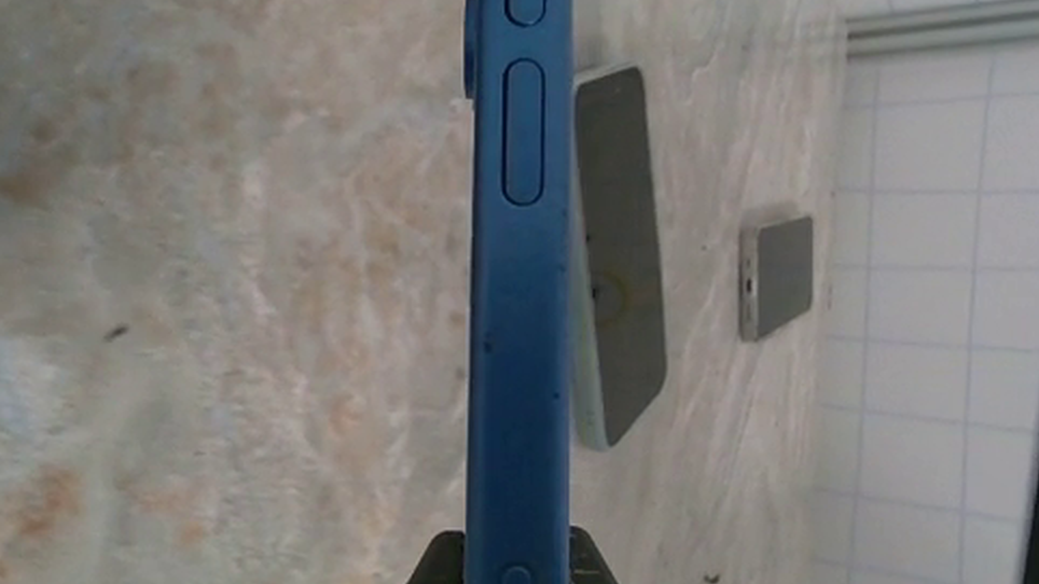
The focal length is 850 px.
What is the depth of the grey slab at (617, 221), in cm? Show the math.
True size ≈ 14.8 cm
Opposite edges: (615, 70), (621, 438)
Apparent size = sqrt((621 - 615)^2 + (438 - 70)^2) = 368 px
Depth = focal length * true size / apparent size = 850 * 14.8 / 368 = 34.2 cm
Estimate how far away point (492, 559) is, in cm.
6.7
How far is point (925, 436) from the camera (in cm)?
76.2
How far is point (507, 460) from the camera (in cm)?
6.8
